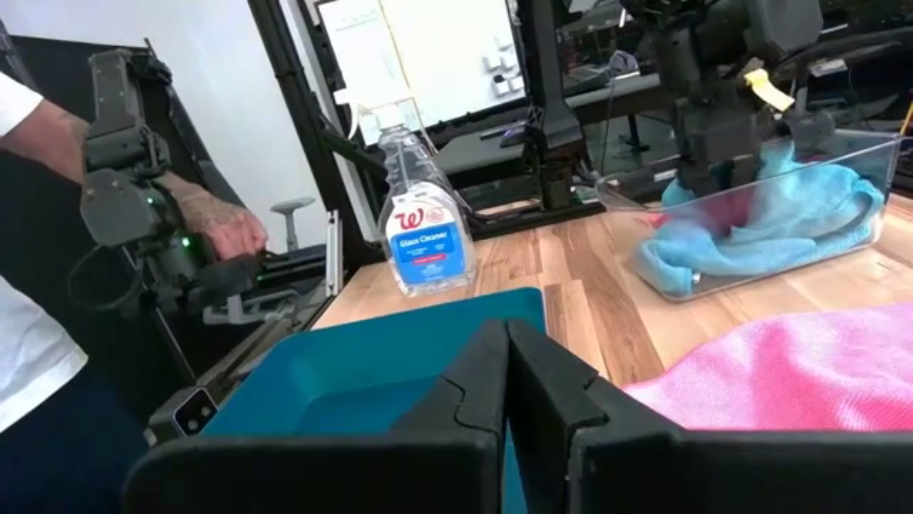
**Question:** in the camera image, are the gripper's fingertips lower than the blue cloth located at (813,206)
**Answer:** Yes.

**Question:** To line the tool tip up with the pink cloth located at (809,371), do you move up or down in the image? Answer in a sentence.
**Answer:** It has to go down to point at the pink cloth located at (809,371).

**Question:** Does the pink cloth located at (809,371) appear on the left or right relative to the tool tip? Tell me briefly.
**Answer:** Should be right.

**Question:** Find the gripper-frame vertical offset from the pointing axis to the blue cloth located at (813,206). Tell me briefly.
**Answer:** Move 4.3 cm down.

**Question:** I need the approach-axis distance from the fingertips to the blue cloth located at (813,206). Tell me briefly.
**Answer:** Around 30.1 cm to go.

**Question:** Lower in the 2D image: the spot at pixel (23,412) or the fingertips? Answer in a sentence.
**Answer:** The spot at pixel (23,412) is lower in the 2D image.

